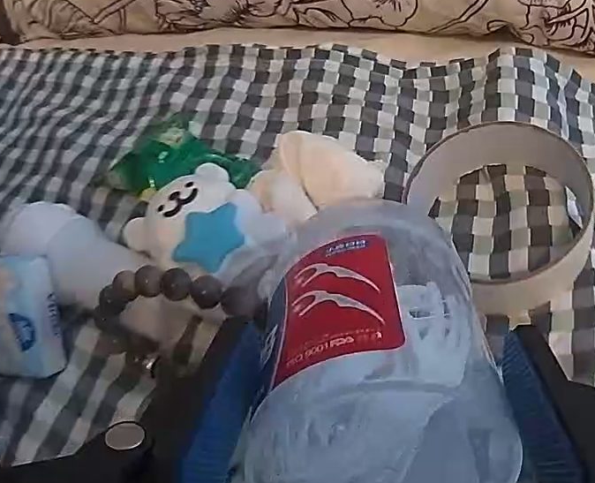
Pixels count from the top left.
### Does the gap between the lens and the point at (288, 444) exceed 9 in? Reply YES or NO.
NO

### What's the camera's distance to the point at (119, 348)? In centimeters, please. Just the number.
22.9

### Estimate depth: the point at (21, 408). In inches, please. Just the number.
8.3

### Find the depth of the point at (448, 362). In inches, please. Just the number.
3.9

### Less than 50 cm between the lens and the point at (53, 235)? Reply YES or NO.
YES

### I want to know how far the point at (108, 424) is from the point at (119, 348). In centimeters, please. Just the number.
3.6

